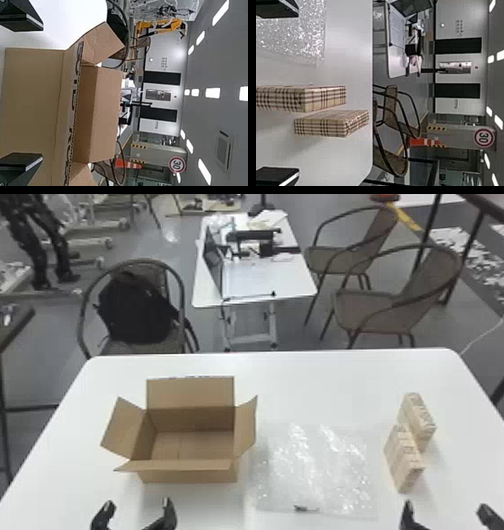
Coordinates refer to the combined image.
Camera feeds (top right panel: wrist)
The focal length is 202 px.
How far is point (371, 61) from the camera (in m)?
0.701
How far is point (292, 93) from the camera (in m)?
0.249
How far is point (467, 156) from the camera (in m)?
10.906
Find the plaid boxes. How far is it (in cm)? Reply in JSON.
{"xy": [295, 97], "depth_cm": 24.8}
